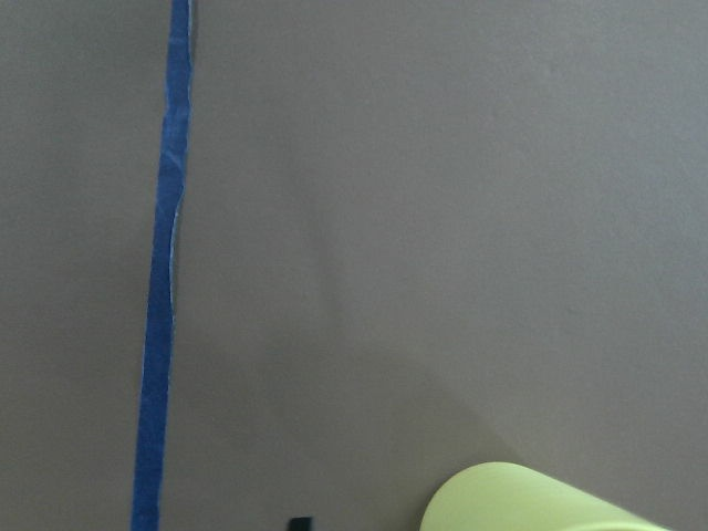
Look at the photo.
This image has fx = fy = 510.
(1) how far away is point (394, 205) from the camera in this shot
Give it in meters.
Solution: I'd estimate 0.196 m.
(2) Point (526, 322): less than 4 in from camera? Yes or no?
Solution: No
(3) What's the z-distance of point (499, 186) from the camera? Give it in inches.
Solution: 7.8 in or so.
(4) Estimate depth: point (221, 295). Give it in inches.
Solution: 7.5 in or so.
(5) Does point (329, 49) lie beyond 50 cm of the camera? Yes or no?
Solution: No
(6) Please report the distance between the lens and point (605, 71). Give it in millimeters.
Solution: 204 mm from the camera.
